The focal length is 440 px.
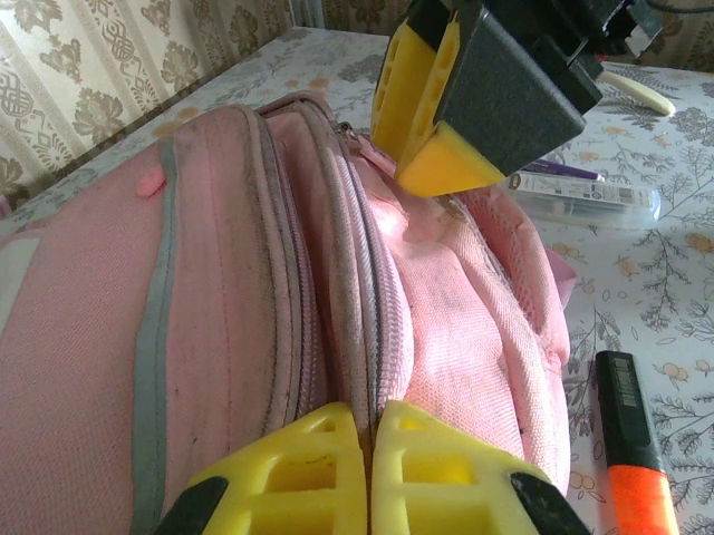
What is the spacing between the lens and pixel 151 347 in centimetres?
14.8

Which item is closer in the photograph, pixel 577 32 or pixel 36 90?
pixel 577 32

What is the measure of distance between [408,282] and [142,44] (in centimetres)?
59.0

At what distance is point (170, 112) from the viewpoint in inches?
22.35

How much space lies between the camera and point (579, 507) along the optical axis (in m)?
0.225

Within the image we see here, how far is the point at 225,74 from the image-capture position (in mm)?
633

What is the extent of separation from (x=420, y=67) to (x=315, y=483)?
184 millimetres

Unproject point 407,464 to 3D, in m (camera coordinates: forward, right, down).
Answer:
(0.071, 0.008, 0.032)

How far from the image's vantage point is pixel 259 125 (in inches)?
7.18

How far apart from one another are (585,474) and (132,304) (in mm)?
243

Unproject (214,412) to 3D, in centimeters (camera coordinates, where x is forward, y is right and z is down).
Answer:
(12.0, -4.0, 4.0)

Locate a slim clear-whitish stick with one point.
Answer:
[581,200]

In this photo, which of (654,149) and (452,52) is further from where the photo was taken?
(654,149)

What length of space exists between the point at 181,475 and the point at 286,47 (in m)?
0.693

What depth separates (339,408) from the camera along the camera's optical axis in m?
0.088

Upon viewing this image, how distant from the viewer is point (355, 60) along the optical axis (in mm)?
622

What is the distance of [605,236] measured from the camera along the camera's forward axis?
1.151ft

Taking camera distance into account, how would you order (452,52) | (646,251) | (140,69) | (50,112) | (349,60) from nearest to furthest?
(452,52), (646,251), (50,112), (140,69), (349,60)
